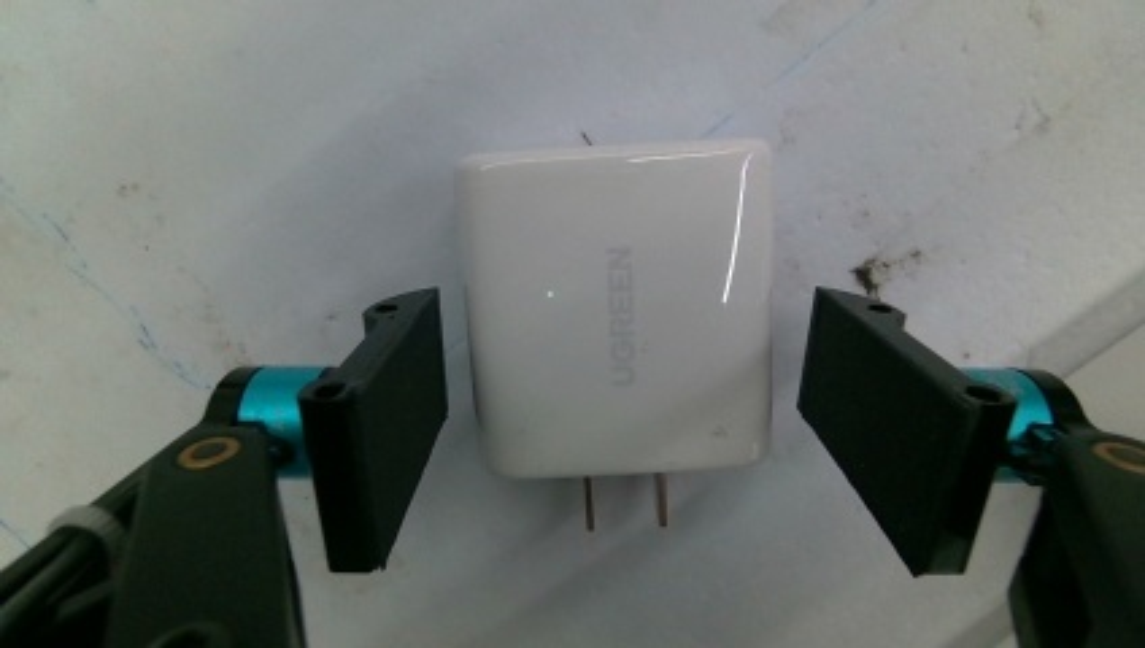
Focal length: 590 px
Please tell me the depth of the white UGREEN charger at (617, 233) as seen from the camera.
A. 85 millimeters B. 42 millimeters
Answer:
A
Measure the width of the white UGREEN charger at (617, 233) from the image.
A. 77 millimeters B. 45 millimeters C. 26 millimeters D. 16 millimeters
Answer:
B
